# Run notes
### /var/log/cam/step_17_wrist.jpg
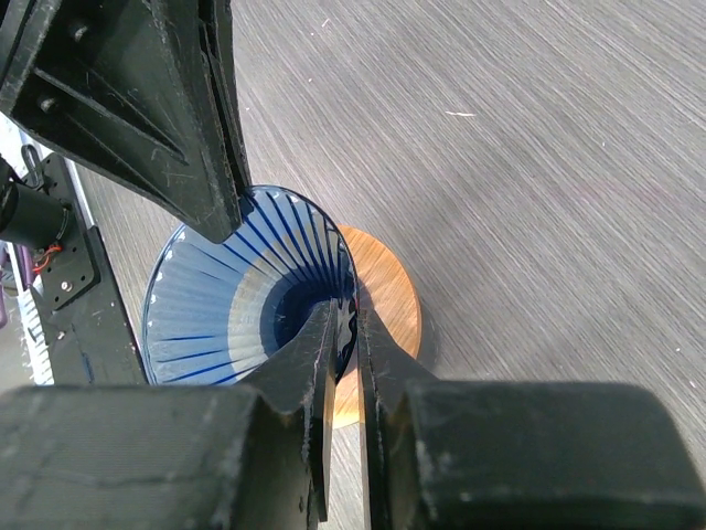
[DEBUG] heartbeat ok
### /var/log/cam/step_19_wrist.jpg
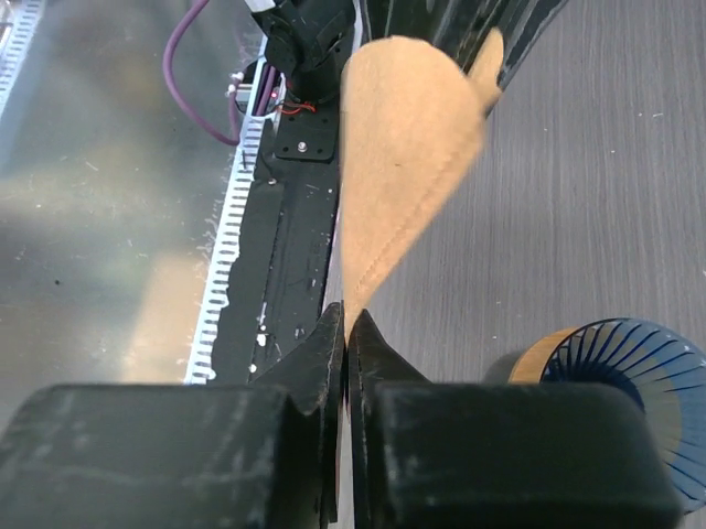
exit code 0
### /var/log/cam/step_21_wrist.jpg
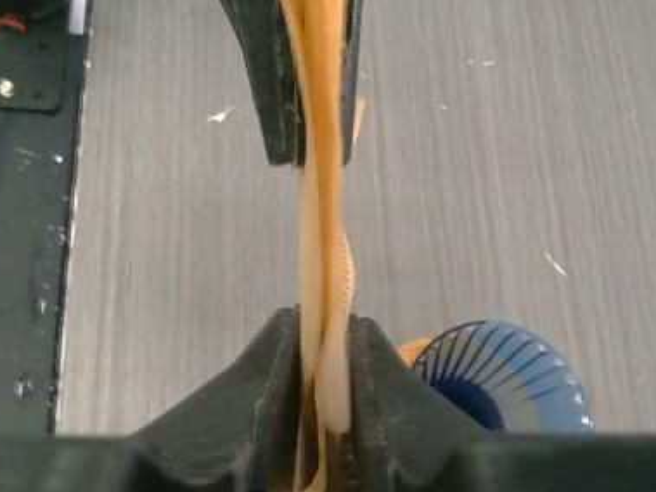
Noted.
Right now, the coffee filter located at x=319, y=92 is 6.0 cm from the gripper tips.
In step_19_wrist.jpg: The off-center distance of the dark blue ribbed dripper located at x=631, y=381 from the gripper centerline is 16.9 cm right.
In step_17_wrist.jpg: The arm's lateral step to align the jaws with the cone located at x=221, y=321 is 5.9 cm left.
